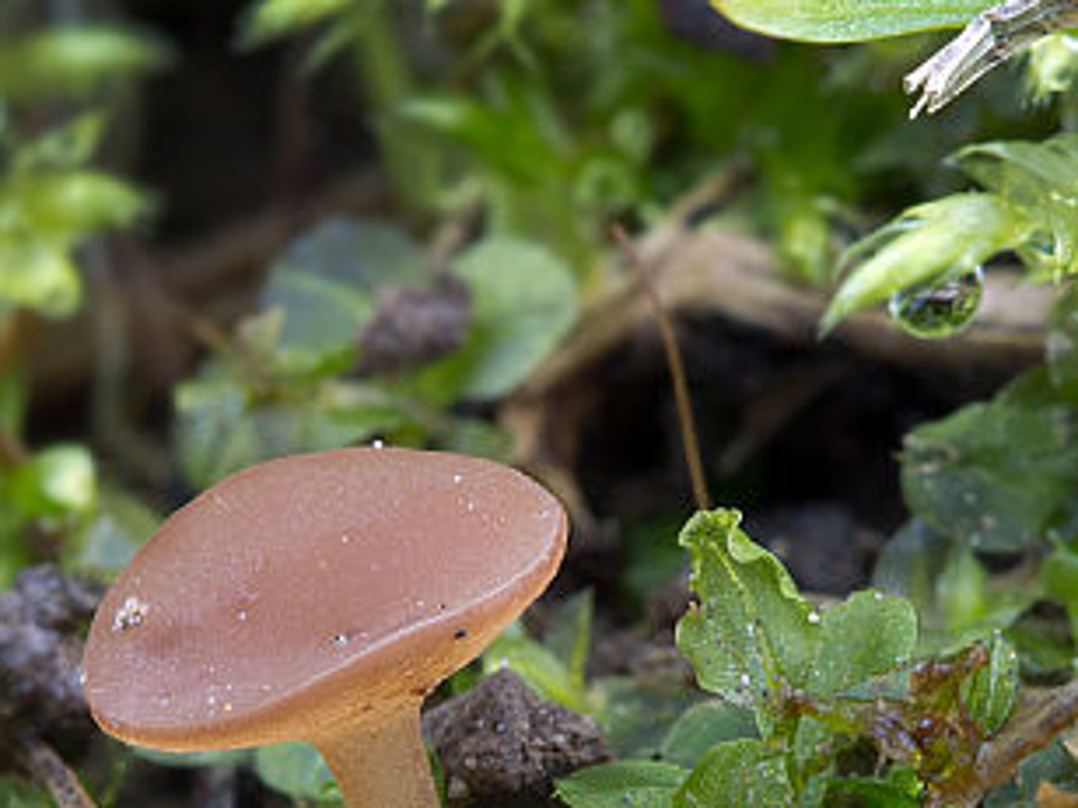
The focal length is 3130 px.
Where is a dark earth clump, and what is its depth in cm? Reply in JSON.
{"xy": [36, 655], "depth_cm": 9.0}
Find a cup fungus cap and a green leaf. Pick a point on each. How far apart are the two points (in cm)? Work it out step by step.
Cup fungus cap: at (316, 596), depth ≈ 7.4 cm
Green leaf: at (848, 12), depth ≈ 8.3 cm
Offset across the image ≈ 2.0 cm
Depth offset = 8.3 - 7.4 = 0.9 cm
Straight-line distance = √(offset across the image² + depth offset²) = √(2.0² + 0.9²) = 2.2 cm
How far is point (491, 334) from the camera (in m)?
0.104
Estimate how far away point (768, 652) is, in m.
0.080
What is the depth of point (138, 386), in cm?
12.1
